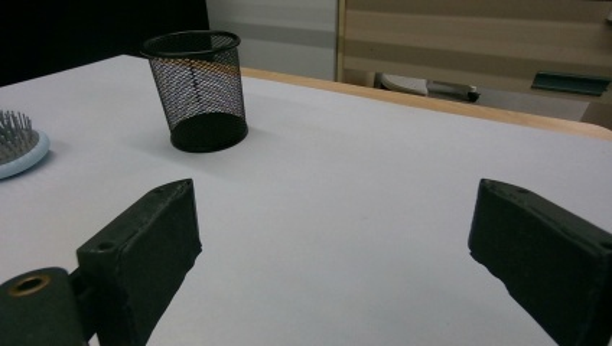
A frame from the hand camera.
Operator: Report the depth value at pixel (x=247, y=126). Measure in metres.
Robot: 0.362 metres
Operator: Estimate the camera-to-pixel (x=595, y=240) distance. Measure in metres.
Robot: 0.064 metres
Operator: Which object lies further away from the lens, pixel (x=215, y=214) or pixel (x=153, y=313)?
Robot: Pixel (x=215, y=214)
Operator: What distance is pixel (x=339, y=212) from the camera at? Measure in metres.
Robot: 0.239 metres
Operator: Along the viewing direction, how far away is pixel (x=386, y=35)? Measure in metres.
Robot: 1.339 metres
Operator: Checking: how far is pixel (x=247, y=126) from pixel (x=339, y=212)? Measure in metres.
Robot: 0.175 metres
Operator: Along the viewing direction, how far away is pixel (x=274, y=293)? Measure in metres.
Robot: 0.182 metres
